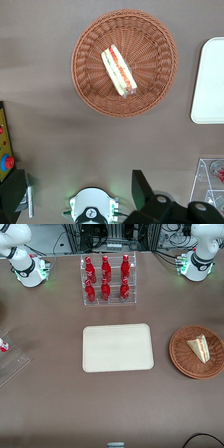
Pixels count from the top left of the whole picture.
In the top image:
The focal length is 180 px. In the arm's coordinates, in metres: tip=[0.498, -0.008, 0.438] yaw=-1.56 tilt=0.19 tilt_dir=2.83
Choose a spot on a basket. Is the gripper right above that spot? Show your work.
Basket: pixel (92, 93)
Going straight down, the gripper lands at: (96, 84)
Gap right in the picture ≈ -0.012 m
Gap up in the picture ≈ -0.026 m
Picture right, in the arm's axes = (cos(yaw), sin(yaw)) = (cos(-1.56), sin(-1.56)) = (0.011, -1.000)
Picture up, in the arm's axes = (-sin(yaw), cos(yaw)) = (1.000, 0.011)
Move = gap right × picture right + gap up × picture up = -0.012 × (0.011, -1.000) + (-0.026) × (1.000, 0.011) = (-0.026, 0.012) m
New position = tip + move = (0.498, -0.008) + (-0.026, 0.012) = (0.472, 0.004) m
Distance to move = √((-0.026)² + 0.012²) = 0.029 m
Lined up (within 0.02 m)? 0.029 ≥ 0.02, so no
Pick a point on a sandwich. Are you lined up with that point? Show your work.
Sandwich: pixel (119, 71)
Going straight down, the gripper lands at: (96, 84)
Gap right in the picture ≈ 0.063 m
Gap up in the picture ≈ 0.051 m
Picture right, in the arm's axes = (cos(yaw), sin(yaw)) = (cos(-1.56), sin(-1.56)) = (0.011, -1.000)
Picture up, in the arm's axes = (-sin(yaw), cos(yaw)) = (1.000, 0.011)
Move = gap right × picture right + gap up × picture up = 0.063 × (0.011, -1.000) + 0.051 × (1.000, 0.011) = (0.052, -0.062) m
New position = tip + move = (0.498, -0.008) + (0.052, -0.062) = (0.550, -0.070) m
Distance to move = √(0.052² + (-0.062)²) = 0.081 m
Lined up (within 0.02 m)? 0.081 ≥ 0.02, so no
